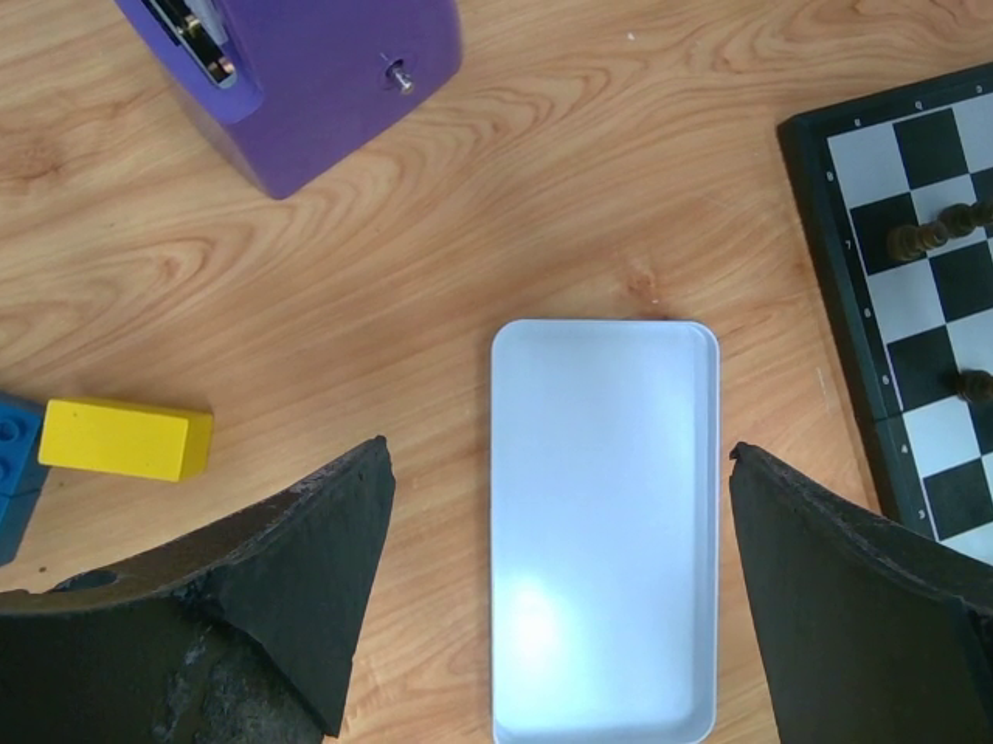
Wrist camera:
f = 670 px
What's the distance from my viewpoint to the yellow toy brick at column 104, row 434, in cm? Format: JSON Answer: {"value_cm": 24.9}
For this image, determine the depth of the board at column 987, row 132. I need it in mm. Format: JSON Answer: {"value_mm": 308}
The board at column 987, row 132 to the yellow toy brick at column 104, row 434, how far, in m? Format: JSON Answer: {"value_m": 0.397}
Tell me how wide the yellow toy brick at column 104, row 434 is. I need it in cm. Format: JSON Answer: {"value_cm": 2.6}
